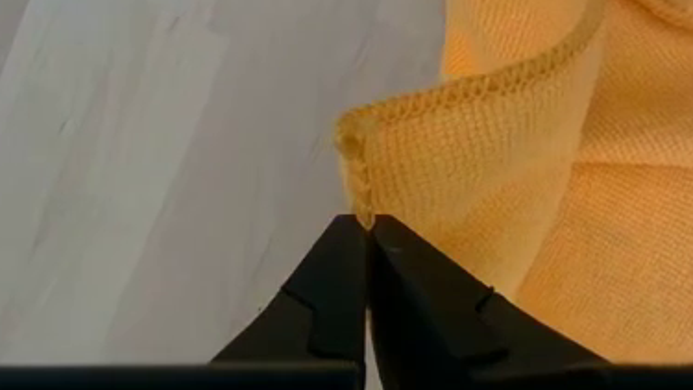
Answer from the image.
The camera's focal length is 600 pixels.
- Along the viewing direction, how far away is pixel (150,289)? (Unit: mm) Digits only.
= 238
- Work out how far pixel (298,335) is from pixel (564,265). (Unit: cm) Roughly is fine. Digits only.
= 16
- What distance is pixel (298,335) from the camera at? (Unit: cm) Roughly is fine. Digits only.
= 6
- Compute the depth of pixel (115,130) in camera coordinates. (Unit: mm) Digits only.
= 236
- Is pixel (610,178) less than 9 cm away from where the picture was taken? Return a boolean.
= False
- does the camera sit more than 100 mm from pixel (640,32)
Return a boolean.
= True
